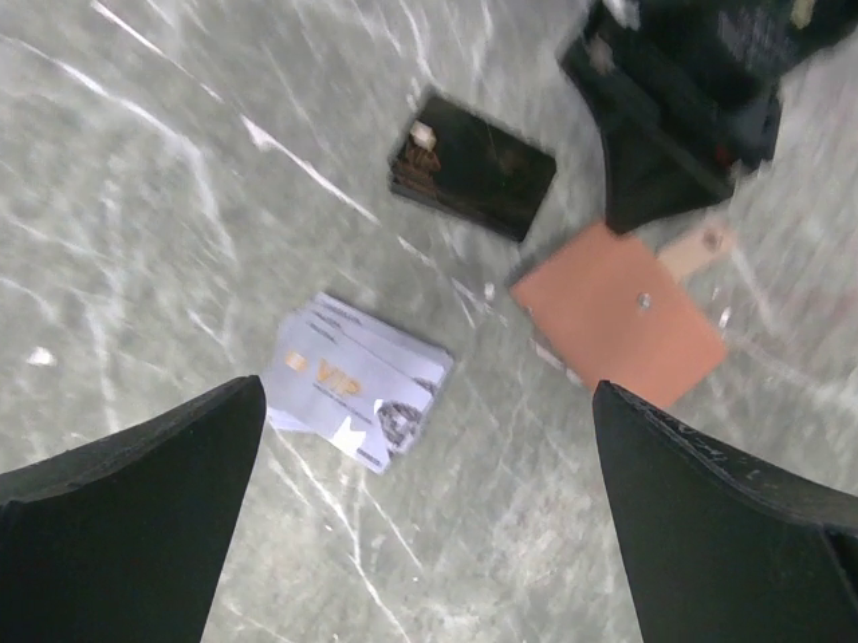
### The small black rectangle located at x=473, y=173 — real length?
Around 0.089 meters

### What would you say the width of the small black rectangle located at x=473, y=173 is?
Around 0.057 meters

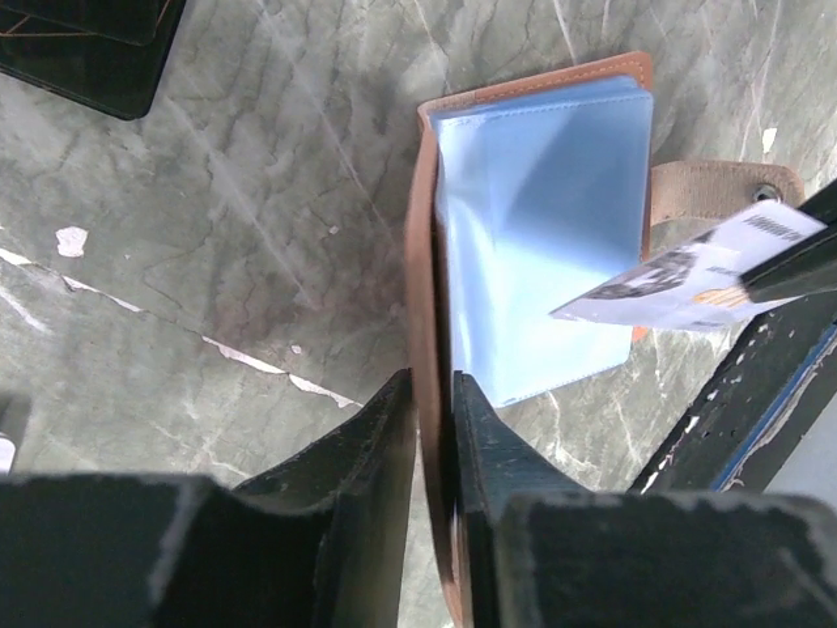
### The blue pocket located at x=542, y=182 — real length?
Around 0.093 meters

